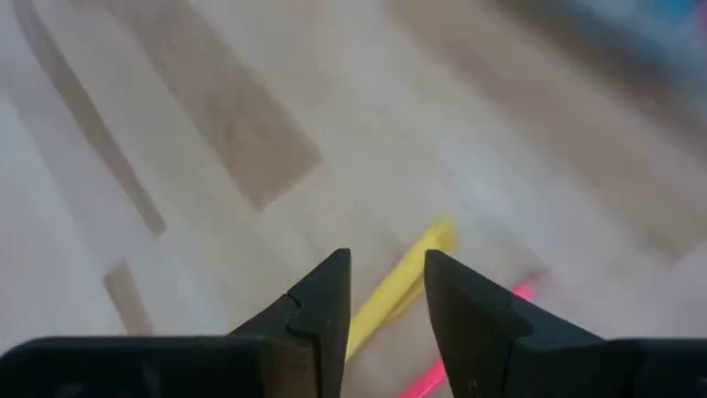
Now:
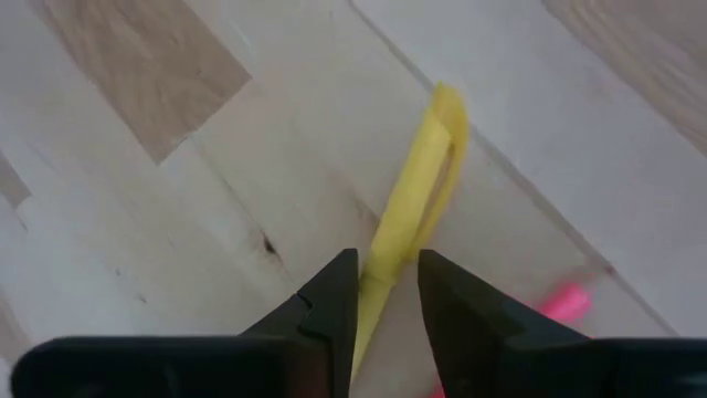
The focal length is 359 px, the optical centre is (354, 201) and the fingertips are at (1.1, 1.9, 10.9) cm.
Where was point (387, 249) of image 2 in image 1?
[401, 276]
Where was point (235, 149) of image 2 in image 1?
[311, 206]
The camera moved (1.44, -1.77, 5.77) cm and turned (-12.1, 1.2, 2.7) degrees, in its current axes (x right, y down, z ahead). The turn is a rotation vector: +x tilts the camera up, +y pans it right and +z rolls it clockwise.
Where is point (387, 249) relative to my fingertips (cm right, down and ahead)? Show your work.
Same point in image 1: (401, 276)
Lens distortion: small
Corrected for the turn = (401, 276) rotated by (12.1, -1.2, -2.7) degrees = (394, 197)
Disparity in y = 197 − 249 = -52 px
Pixels from centre = 197 − 201 = -4 px
Depth = (focal length × move down − pixels from centre × move ahead) / disparity = (359 × (-1.77) − (-4) × 5.77) / (-52) = (-635.43 − (-23.08)) / (-52) = -612.35 / (-52) = 11.8 cm
Right of the camera = (x − centre x) × depth / focal length = (387 − 354) × 11.8 / 359 = 1.1 cm
Down from the camera = (y − centre y) × depth / focal length = (249 − 201) × 11.8 / 359 = 1.6 cm
Offset = (right, down, depth) − fingertips = (1.1, 1.6, 11.8) − (1.1, 1.9, 10.9) = (0.0, -0.3, 0.9) cm
Would closing now pinch that exact spot? maybe
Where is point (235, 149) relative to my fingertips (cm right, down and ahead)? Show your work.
Same point in image 1: (311, 206)
Lens distortion: small
Corrected for the turn = (311, 206) rotated by (12.1, -1.2, -2.7) degrees = (301, 131)
Disparity in x = 301 − 235 = 66 px
Pixels from centre = 301 − 354 = -53 px
Depth = (focal length × move right − pixels from centre × move ahead) / disparity = (359 × 1.44 − (-53) × 5.77) / 66 = (516.96 − (-305.81)) / 66 = 822.77 / 66 = 12.5 cm
Right of the camera = (x − centre x) × depth / focal length = (235 − 354) × 12.5 / 359 = -4.1 cm
Down from the camera = (y − centre y) × depth / focal length = (149 − 201) × 12.5 / 359 = -1.8 cm
Offset = (right, down, depth) − fingertips = (-4.1, -1.8, 12.5) − (1.1, 1.9, 10.9) = (-5.2, -3.7, 1.6) cm
Would closing now pinch that exact spot? no
